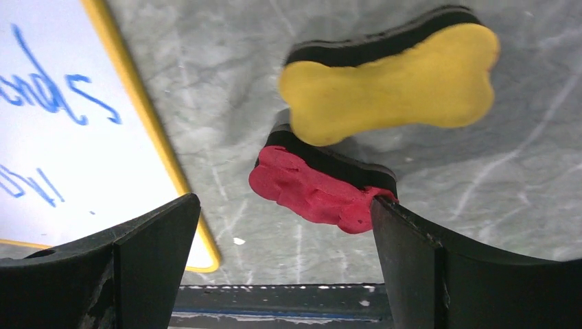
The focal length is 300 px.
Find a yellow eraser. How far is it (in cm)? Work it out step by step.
Pixel: (401, 77)
Edge pixels: (290, 108), (497, 54)
Size in pixels = sqrt((497 - 290)^2 + (108 - 54)^2) = 214 px
Physical size: about 7.1 cm
Distance from the camera = focal length * physical size / size in pixels = 300 * 7.1 / 214 = 10.0 cm
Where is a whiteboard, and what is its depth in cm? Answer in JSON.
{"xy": [90, 169], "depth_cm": 19.3}
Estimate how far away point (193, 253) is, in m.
0.25
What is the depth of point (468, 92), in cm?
10.0
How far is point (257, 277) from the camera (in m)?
0.27
